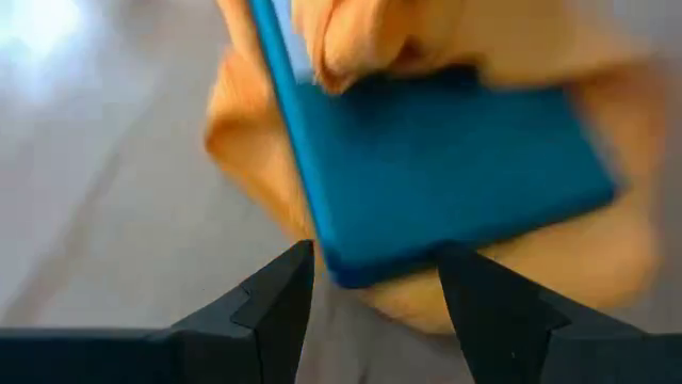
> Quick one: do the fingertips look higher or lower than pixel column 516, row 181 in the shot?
lower
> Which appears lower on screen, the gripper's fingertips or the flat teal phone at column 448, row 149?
the gripper's fingertips
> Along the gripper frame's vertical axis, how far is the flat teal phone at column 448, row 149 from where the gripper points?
up: 2.9 cm
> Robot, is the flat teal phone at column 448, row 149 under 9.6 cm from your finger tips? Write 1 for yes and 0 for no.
1
